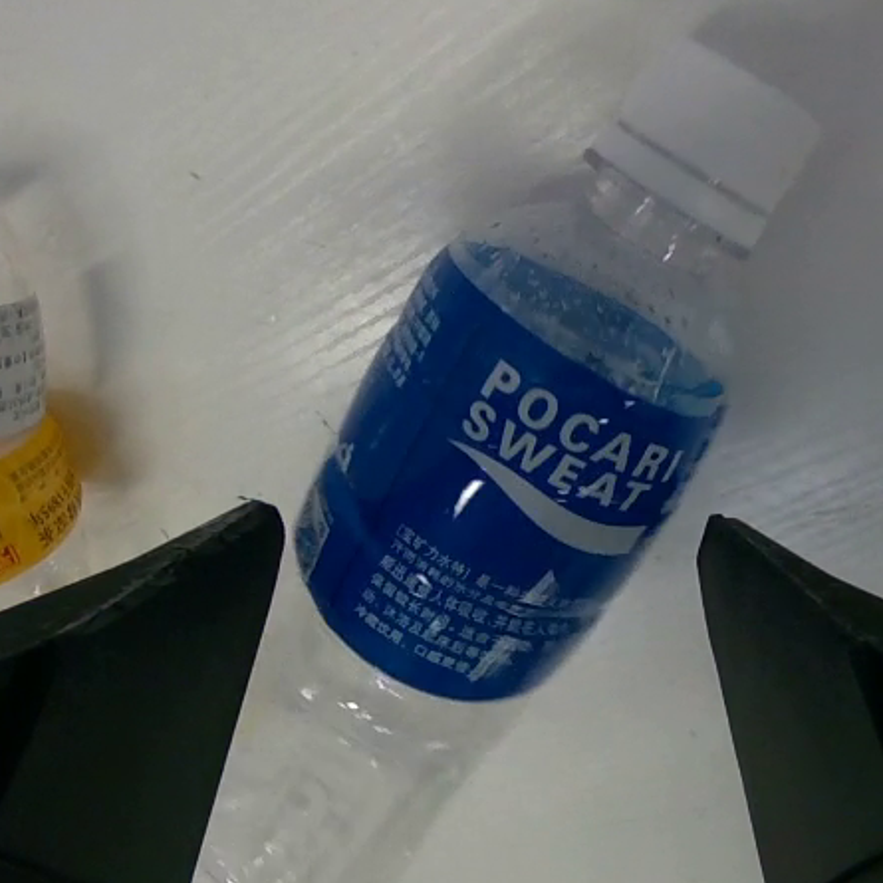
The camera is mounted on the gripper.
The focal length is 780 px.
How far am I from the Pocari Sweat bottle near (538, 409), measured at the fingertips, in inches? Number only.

1.6

